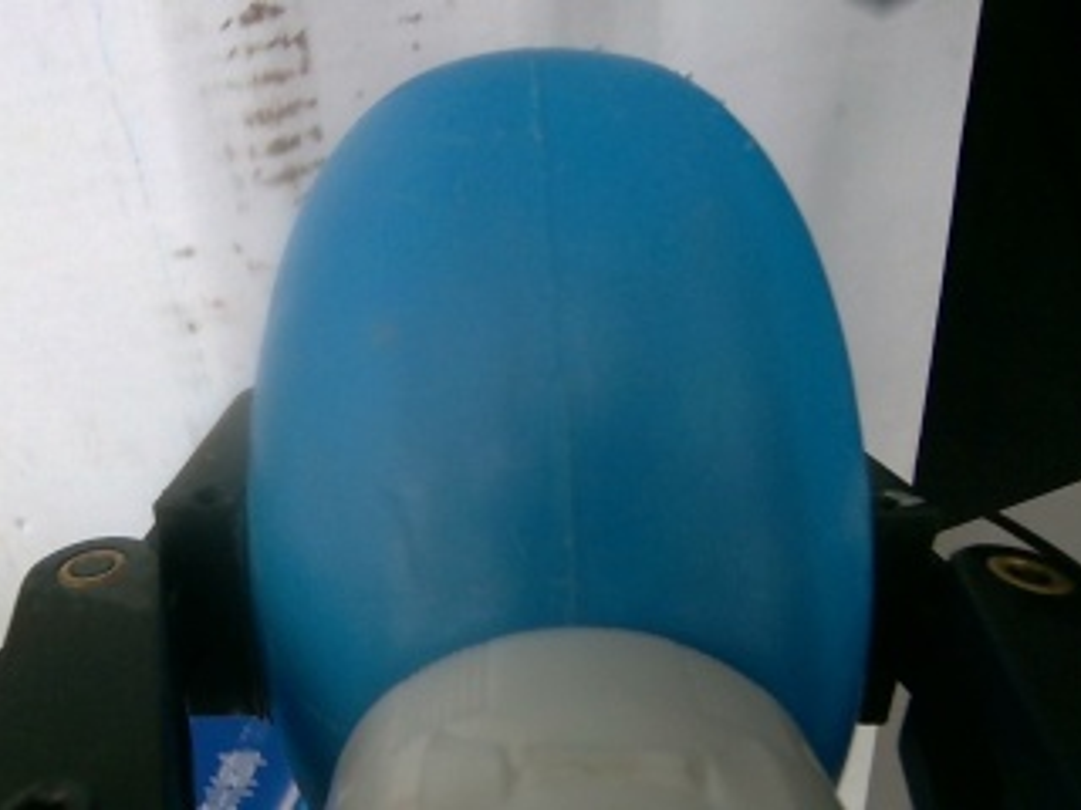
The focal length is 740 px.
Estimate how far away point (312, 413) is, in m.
0.072
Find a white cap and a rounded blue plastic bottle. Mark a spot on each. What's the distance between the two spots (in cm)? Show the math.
White cap: pixel (572, 717), depth: about 5.3 cm
Rounded blue plastic bottle: pixel (555, 443), depth: about 6.7 cm
Offset across the image: about 1.9 cm
Depth offset = 6.7 - 5.3 = 1.4 cm
Distance = sqrt(offset across the image^2 + depth offset^2) = sqrt(1.9^2 + 1.4^2) = 2.4 cm
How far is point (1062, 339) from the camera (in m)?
0.358
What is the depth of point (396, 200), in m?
0.074
